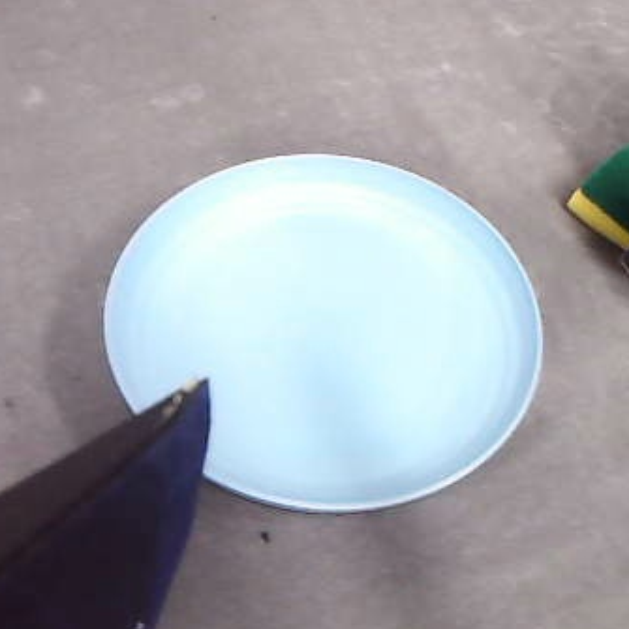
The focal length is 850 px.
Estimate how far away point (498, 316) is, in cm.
42.8
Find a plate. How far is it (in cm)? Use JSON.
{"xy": [353, 312], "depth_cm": 42.0}
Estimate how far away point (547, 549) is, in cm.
36.4
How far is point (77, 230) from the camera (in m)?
0.425
